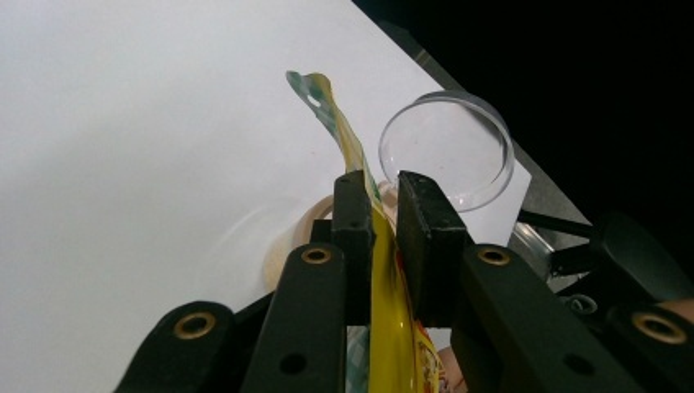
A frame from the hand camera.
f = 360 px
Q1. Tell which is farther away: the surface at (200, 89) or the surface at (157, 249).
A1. The surface at (200, 89).

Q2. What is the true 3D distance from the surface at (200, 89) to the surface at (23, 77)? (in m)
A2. 0.122 meters.

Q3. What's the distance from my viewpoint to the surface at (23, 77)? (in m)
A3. 0.261 meters.

